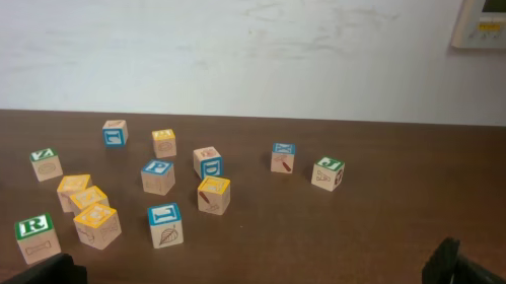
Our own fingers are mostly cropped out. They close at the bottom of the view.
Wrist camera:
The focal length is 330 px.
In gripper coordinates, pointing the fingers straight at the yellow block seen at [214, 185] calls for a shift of 0.028 meters to the left and 0.117 meters down.
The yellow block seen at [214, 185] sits 0.281 meters from the gripper's fingertips.
